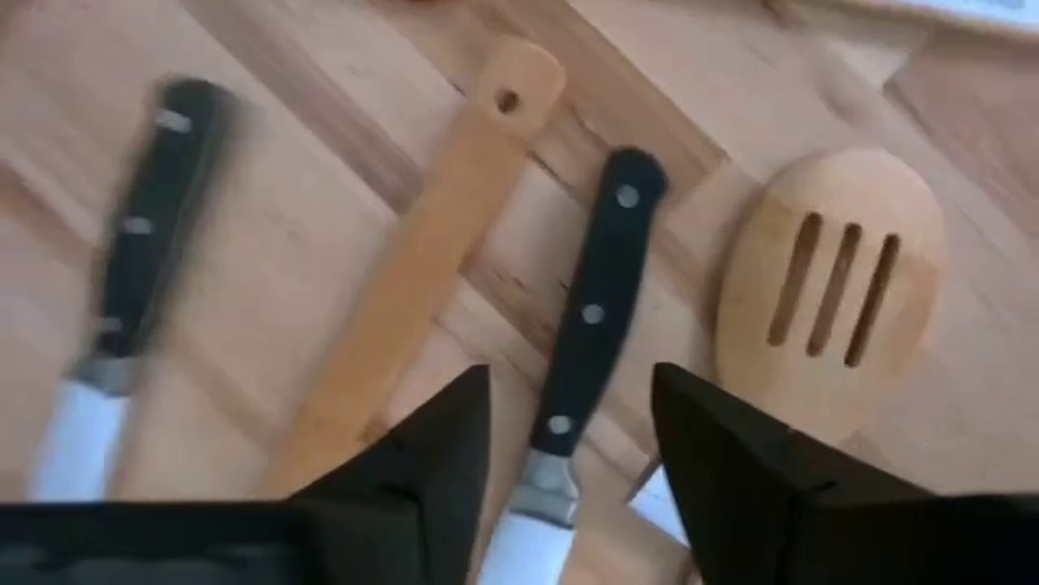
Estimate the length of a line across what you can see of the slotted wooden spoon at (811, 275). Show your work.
Actual size ≈ 6.4 cm
Edges: (737, 238), (923, 331)
Apparent size = √((923 - 737)² + (331 - 238)²) = 208 px
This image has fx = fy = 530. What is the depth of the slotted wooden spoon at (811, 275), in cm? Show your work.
Depth = focal length · actual size / apparent size = 530 · 6.4 / 208 = 16.3 cm
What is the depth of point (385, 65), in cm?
17.5
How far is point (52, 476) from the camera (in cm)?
19.4
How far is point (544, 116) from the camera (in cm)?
16.6
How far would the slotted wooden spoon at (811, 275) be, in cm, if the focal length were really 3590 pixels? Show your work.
Depth = focal length · actual size / apparent size = 3590 · 6.4 / 208 = 110.5 cm
